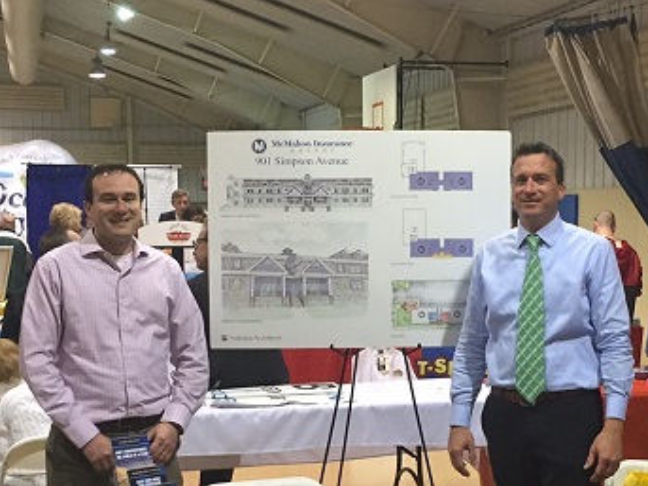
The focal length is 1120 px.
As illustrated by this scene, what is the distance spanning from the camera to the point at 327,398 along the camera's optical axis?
4.31 m

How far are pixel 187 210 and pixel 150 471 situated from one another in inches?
327

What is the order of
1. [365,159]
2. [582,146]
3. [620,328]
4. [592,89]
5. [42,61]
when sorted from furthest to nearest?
[42,61] → [582,146] → [592,89] → [365,159] → [620,328]

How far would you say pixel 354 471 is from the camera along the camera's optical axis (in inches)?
232

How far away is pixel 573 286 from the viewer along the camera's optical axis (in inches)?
105

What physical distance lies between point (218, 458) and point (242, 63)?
1318cm

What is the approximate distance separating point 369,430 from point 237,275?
0.97 m

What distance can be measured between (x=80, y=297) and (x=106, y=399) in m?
0.25

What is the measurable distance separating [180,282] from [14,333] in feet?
8.90

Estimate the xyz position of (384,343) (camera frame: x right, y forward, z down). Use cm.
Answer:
(20, 365, 33)

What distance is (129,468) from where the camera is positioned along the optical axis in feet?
6.79

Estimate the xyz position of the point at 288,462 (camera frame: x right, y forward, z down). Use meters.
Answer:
(-0.14, 4.24, 0.84)

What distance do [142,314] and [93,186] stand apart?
333 millimetres

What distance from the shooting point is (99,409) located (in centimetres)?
268

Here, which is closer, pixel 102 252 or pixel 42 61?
pixel 102 252

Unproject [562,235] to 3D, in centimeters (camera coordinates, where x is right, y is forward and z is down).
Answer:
(59, 273, -2)

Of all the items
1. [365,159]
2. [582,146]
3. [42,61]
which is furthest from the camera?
[42,61]

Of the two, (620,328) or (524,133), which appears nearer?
(620,328)

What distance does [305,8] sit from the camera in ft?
43.6

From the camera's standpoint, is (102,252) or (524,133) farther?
(524,133)

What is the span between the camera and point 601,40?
23.6ft

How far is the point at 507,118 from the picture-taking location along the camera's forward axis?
12.8 meters

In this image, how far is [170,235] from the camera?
30.4 ft
